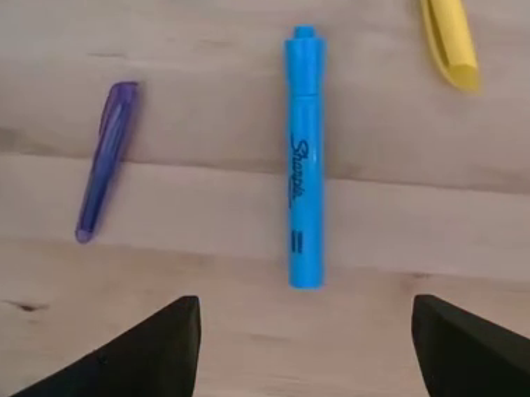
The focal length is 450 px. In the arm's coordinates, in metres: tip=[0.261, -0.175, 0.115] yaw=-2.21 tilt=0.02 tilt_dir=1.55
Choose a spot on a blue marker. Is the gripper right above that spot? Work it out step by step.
Blue marker: pixel (302, 155)
Going straight down, the gripper lands at: (295, 197)
Offset right in the image ≈ 0.003 m
Offset up in the image ≈ 0.020 m
Image right, in the arm's axes = (cos(yaw), sin(yaw)) = (cos(-2.21), sin(-2.21)) = (-0.597, -0.803)
Image up, in the arm's axes = (-sin(yaw), cos(yaw)) = (0.803, -0.597)
Move = offset right × image right + offset up × image up = 0.003 × (-0.597, -0.803) + 0.020 × (0.803, -0.597) = (0.014, -0.014) m
New position = tip + move = (0.261, -0.175) + (0.014, -0.014) = (0.275, -0.189) m
Length of the move = √(0.014² + (-0.014)²) = 0.01980 m
Lined up (within 0.02 m)? 0.01980 < 0.02, so yes
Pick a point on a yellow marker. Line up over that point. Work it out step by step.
Yellow marker: pixel (449, 35)
Going straight down, the gripper lands at: (295, 197)
Offset right in the image ≈ 0.065 m
Offset up in the image ≈ 0.071 m
Image right, in the arm's axes = (cos(yaw), sin(yaw)) = (cos(-2.21), sin(-2.21)) = (-0.597, -0.803)
Image up, in the arm's axes = (-sin(yaw), cos(yaw)) = (0.803, -0.597)
Move = offset right × image right + offset up × image up = 0.065 × (-0.597, -0.803) + 0.071 × (0.803, -0.597) = (0.018, -0.095) m
New position = tip + move = (0.261, -0.175) + (0.018, -0.095) = (0.279, -0.270) m
Length of the move = √(0.018² + (-0.095)²) = 0.097 m
Lined up to begin with (within 0.02 m)? 0.097 ≥ 0.02, so no
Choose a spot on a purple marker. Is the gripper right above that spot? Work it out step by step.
Purple marker: pixel (105, 161)
Going straight down, the gripper lands at: (295, 197)
Offset right in the image ≈ -0.094 m
Offset up in the image ≈ 0.015 m
Image right, in the arm's axes = (cos(yaw), sin(yaw)) = (cos(-2.21), sin(-2.21)) = (-0.597, -0.803)
Image up, in the arm's axes = (-sin(yaw), cos(yaw)) = (0.803, -0.597)
Move = offset right × image right + offset up × image up = -0.094 × (-0.597, -0.803) + 0.015 × (0.803, -0.597) = (0.068, 0.067) m
New position = tip + move = (0.261, -0.175) + (0.068, 0.067) = (0.329, -0.108) m
Length of the move = √(0.068² + 0.067²) = 0.095 m
Lined up (within 0.02 m)? 0.095 ≥ 0.02, so no
